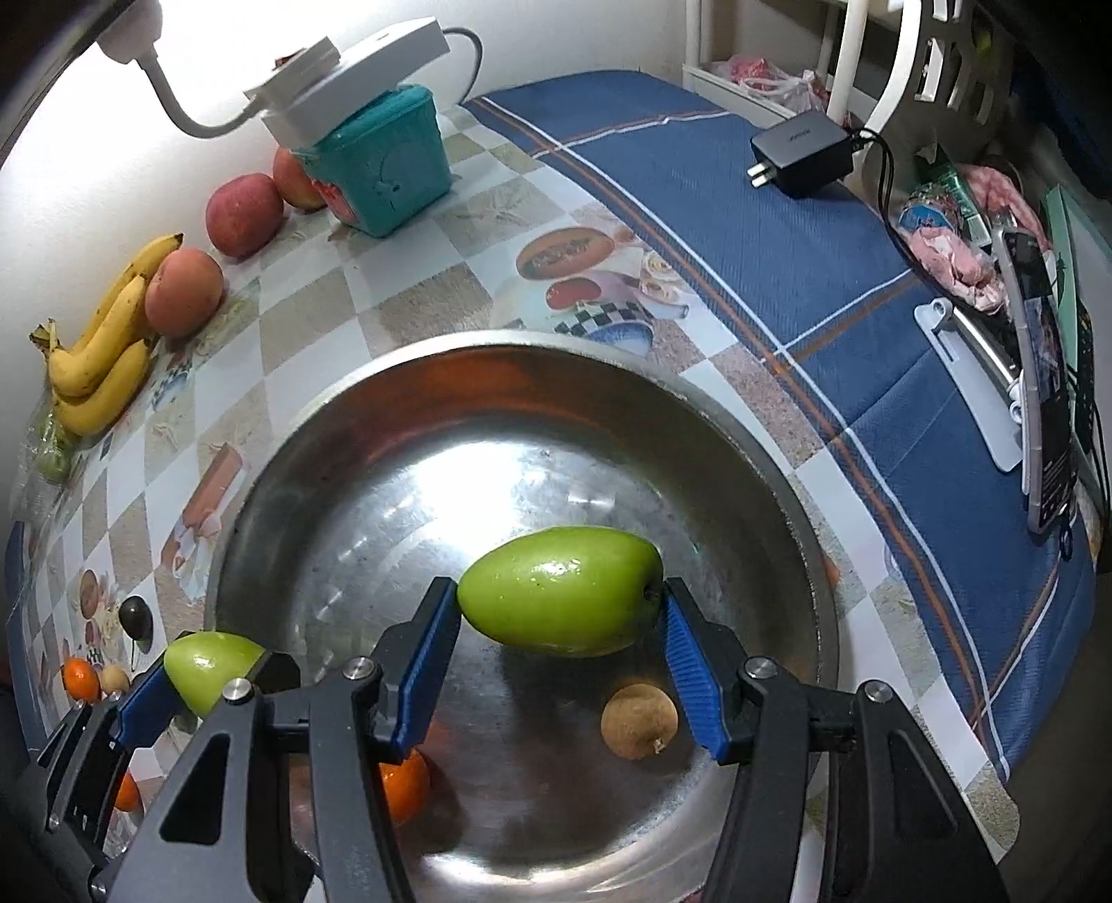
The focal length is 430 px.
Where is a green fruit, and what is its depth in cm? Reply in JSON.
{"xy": [561, 590], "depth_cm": 9.8}
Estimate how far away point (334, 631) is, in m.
0.154
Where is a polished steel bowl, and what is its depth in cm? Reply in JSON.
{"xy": [453, 446], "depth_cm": 17.2}
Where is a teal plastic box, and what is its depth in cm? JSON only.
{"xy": [380, 167], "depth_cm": 18.5}
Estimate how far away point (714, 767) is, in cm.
12.0
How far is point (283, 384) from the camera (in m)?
0.198
